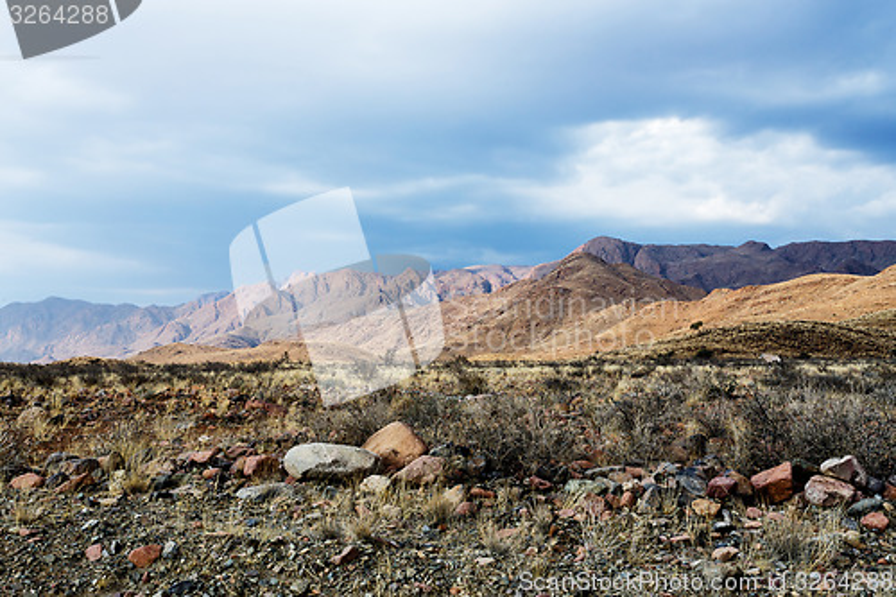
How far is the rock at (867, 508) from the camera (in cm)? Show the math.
Endpoints: (846, 513), (882, 500)
Physical size: about 36.8 cm
Apparent size = sqrt((882 - 846)^2 + (513 - 500)^2) = 38 px
Focal length: about 480 px
Distance = focal length * physical size / apparent size = 480 * 36.8 / 38 = 464.8 cm
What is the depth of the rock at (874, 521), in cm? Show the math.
Endpoints: (860, 521), (889, 521)
Physical size: about 26.5 cm
Apparent size = 889 - 860 = 29 px
Distance = focal length * physical size / apparent size = 480 * 26.5 / 29 = 438.6 cm
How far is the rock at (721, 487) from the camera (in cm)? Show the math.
Endpoints: (706, 487), (736, 487)
Physical size: about 32.2 cm
Apparent size = 736 - 706 = 30 px
Distance = focal length * physical size / apparent size = 480 * 32.2 / 30 = 515.2 cm
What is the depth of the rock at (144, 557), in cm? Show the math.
Endpoints: (128, 560), (162, 547)
Physical size: about 32.1 cm
Apparent size = sqrt((162 - 128)^2 + (560 - 547)^2) = 36 px
Distance = focal length * physical size / apparent size = 480 * 32.1 / 36 = 428.0 cm
